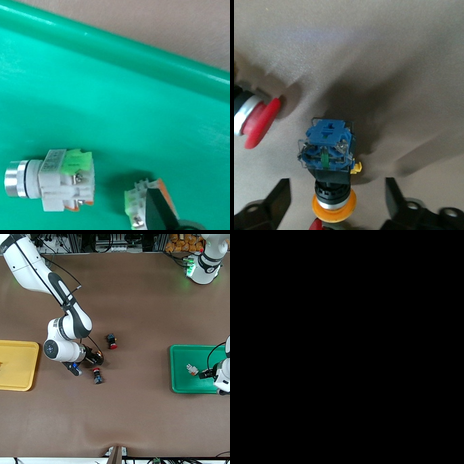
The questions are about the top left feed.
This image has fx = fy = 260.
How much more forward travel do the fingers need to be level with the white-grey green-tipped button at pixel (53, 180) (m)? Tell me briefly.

Something like 0.007 m.

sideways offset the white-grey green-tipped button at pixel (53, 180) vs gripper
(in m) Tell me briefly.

For the white-grey green-tipped button at pixel (53, 180): 0.011 m left.

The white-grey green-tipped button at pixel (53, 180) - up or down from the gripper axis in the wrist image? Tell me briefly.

Up, toward the white-grey green-tipped button at pixel (53, 180).

